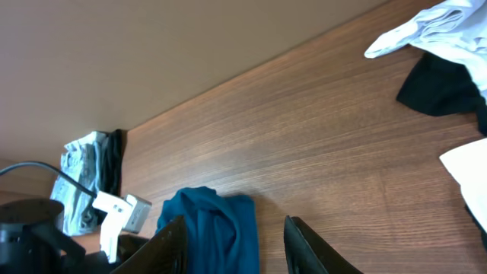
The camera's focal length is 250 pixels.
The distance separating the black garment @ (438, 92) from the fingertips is 36.9 cm.
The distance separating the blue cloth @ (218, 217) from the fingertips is 31.6 cm.
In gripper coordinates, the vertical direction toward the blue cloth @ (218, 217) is down.
